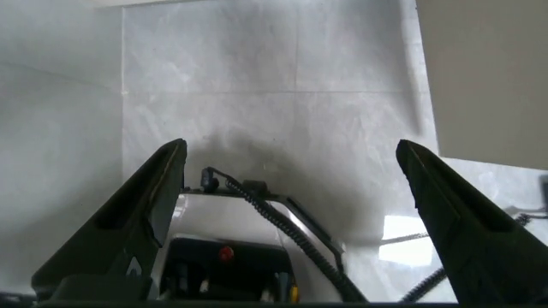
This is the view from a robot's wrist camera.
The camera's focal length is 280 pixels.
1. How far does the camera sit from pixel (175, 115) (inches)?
Around 34.9 inches.
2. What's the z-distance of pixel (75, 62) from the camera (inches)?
Around 30.4 inches.
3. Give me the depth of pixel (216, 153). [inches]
Around 33.8 inches.
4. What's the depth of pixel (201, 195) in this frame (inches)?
Around 23.0 inches.
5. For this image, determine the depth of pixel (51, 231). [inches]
Around 29.5 inches.
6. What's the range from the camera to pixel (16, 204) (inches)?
Around 26.1 inches.
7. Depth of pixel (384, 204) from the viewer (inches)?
Around 29.5 inches.
